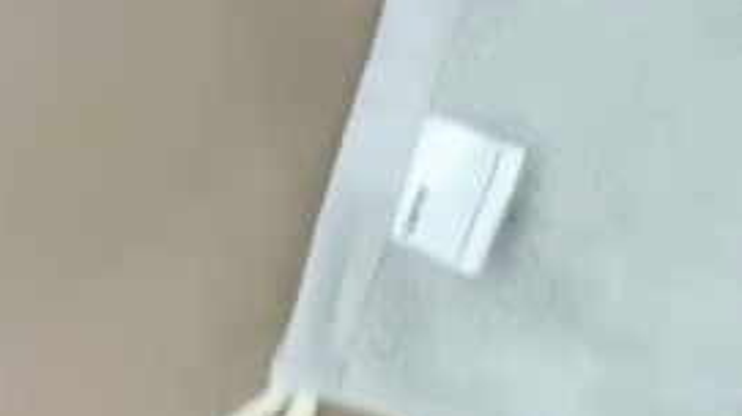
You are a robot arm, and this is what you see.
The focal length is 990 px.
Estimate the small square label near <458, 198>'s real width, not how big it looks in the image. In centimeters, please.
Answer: 2.4 centimeters.
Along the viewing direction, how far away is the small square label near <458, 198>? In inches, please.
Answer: 9.3 inches.
